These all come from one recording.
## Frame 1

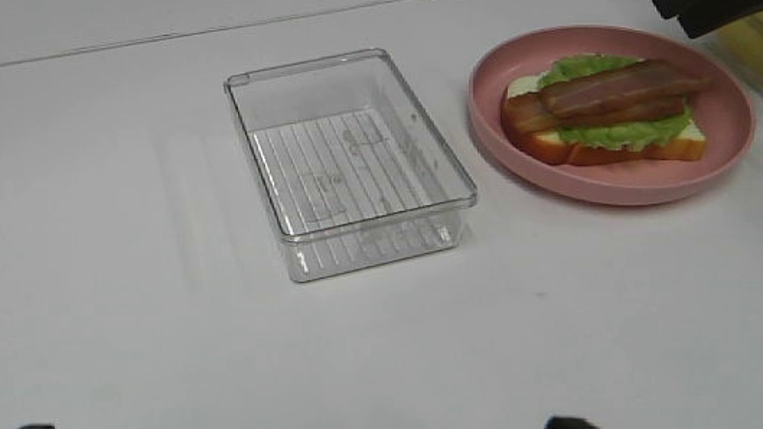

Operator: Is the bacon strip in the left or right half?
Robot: right
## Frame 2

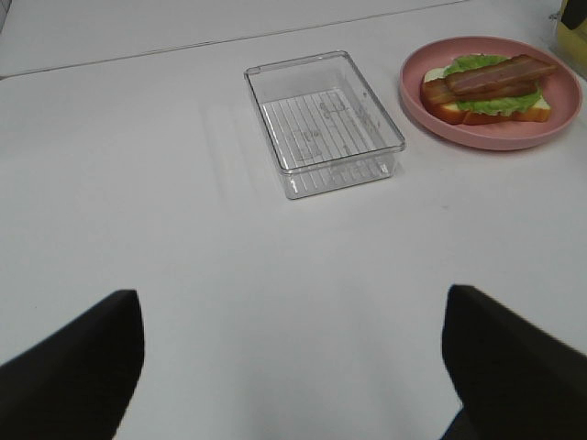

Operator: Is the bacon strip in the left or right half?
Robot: right
